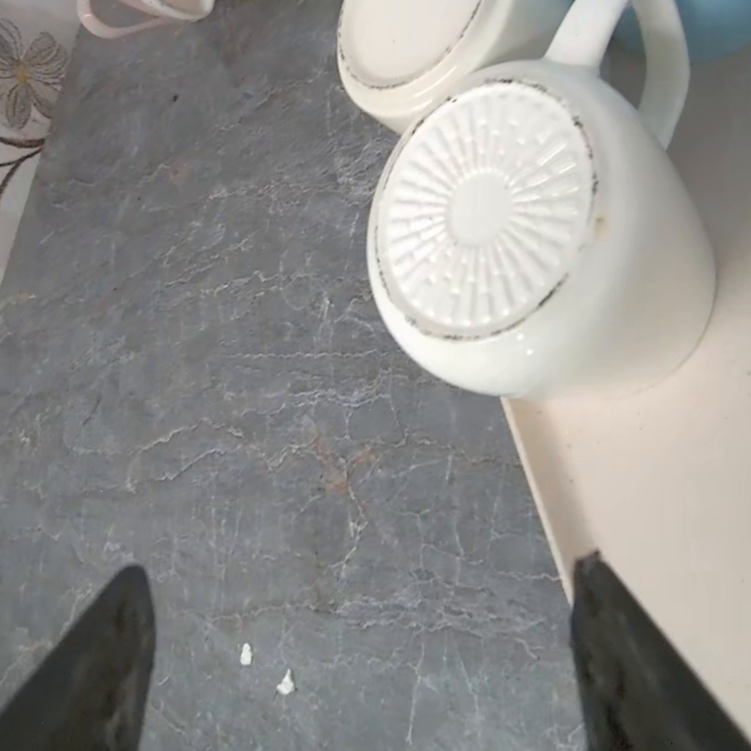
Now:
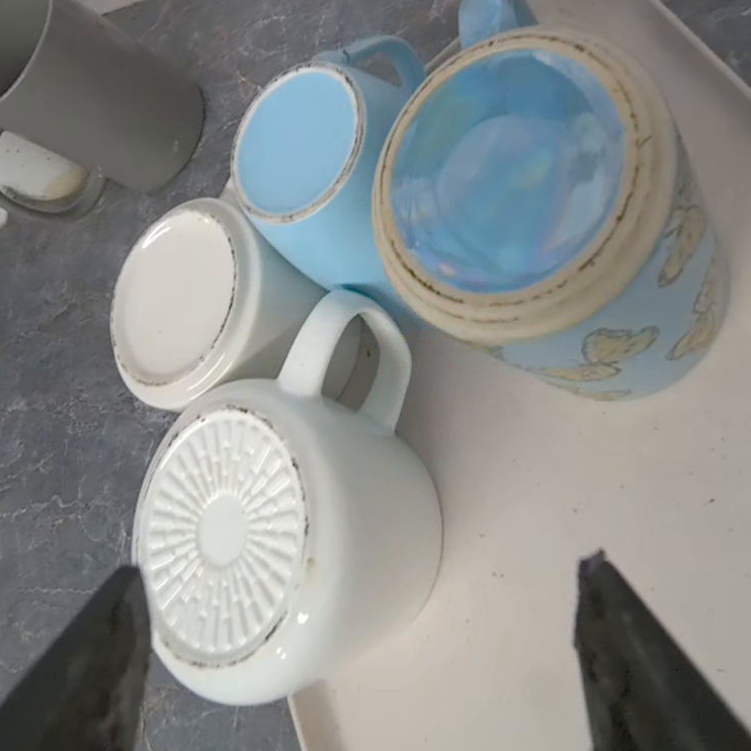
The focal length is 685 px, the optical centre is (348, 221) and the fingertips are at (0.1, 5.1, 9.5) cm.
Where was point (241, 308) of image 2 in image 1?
out of view
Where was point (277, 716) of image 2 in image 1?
[498, 467]
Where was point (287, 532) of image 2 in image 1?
[566, 197]
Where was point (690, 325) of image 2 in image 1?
out of view
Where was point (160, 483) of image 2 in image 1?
[401, 173]
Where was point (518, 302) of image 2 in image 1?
out of view
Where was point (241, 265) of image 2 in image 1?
out of view
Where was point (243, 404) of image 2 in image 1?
[506, 76]
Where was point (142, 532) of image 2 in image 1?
[381, 225]
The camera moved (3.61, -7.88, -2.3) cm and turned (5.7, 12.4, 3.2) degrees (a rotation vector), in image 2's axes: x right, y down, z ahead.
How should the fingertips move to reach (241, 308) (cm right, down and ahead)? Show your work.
In image 1: out of view, so can't triangulate
Depth by eye: about 26.1 cm
Right of the camera: about -4.1 cm
Down from the camera: about 3.1 cm
Offset = (right, down, depth) - fingertips = (-4.1, 3.1, 26.1) - (0.1, 5.1, 9.5) = (-4.2, -2.0, 16.6) cm
Is that point where the fingertips would close? no
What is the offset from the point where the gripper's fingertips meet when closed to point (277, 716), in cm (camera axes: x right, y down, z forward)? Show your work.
In image 1: (498, 467)
Lens distortion: small, but non-square pixels can throw off triangulation
Depth by eye: about 28.9 cm
Right of the camera: about -3.0 cm
Down from the camera: about 19.5 cm
Offset = (right, down, depth) - fingertips = (-3.0, 19.5, 28.9) - (0.1, 5.1, 9.5) = (-3.1, 14.4, 19.4) cm
Is that point where the fingertips would close? no
